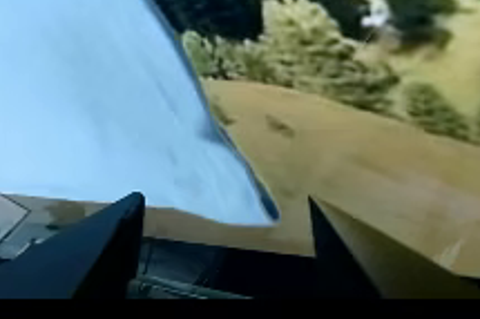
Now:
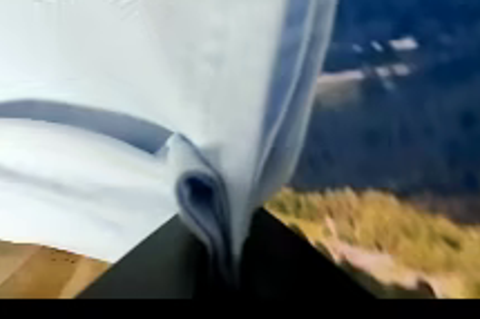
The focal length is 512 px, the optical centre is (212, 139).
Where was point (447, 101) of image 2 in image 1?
out of view
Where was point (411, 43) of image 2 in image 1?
out of view
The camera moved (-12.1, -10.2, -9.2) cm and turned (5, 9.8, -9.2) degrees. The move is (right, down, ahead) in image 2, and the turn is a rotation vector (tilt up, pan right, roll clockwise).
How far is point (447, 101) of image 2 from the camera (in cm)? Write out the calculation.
In image 1: out of view, so can't triangulate
Estimated depth ≈ 18.7 cm
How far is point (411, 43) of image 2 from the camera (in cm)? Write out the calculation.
In image 1: out of view, so can't triangulate
Estimated depth ≈ 18.1 cm
